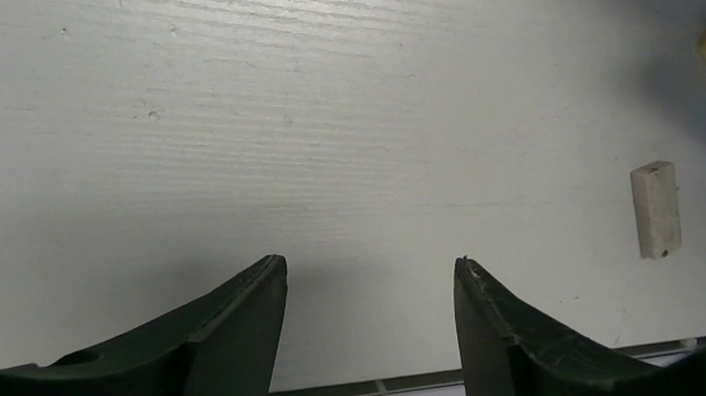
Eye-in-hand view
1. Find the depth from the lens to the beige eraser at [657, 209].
28.2 cm.
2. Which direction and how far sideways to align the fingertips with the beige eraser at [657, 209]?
15.8 cm to the right.
